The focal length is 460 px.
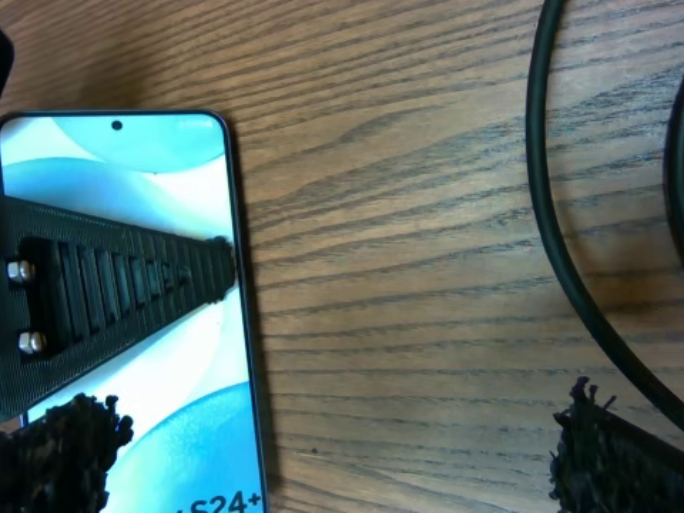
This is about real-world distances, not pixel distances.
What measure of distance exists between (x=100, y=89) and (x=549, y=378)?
21.6 cm

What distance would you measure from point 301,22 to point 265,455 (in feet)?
0.54

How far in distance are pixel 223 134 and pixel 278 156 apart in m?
0.02

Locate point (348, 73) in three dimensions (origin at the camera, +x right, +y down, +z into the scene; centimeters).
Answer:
(0.2, -6.1, 15.3)

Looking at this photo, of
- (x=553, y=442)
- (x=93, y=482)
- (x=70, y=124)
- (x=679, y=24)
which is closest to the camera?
(x=93, y=482)

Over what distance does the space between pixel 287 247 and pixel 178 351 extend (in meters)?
0.06

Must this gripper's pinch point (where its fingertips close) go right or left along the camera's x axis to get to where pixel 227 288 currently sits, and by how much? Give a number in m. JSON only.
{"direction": "left", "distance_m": 0.042}

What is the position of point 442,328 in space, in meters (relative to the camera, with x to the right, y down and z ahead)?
(0.032, 0.023, 0.146)

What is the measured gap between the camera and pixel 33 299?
14.0cm

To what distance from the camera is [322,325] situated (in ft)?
0.55

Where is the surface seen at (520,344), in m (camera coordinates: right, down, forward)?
(0.053, 0.026, 0.136)

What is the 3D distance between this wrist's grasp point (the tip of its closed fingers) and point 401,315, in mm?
62

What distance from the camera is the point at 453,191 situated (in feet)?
0.46

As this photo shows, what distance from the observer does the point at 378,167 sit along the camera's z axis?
15.1 centimetres

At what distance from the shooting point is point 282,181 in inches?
6.61

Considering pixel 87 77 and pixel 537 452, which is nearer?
pixel 537 452

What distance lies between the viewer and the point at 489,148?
0.14 meters

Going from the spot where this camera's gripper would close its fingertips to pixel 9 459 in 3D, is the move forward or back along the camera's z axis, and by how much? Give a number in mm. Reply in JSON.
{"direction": "back", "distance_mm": 29}

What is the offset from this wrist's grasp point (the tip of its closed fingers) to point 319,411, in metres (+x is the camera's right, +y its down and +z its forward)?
(-0.008, 0.022, 0.075)

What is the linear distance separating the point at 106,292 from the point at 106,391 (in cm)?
4.5

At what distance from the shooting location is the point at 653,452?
6.9 cm

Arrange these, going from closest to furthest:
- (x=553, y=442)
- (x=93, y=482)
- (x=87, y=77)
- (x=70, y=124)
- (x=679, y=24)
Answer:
(x=93, y=482) < (x=679, y=24) < (x=553, y=442) < (x=70, y=124) < (x=87, y=77)

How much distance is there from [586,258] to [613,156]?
2.8 cm

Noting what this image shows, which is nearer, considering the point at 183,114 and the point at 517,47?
the point at 517,47

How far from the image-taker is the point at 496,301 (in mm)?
138

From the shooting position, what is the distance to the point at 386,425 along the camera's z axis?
0.518ft

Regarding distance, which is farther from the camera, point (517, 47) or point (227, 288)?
point (227, 288)
